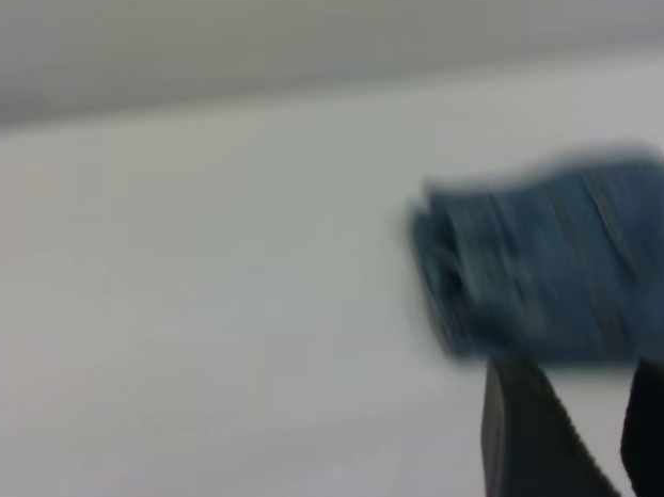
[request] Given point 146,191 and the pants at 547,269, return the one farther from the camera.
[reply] Point 146,191
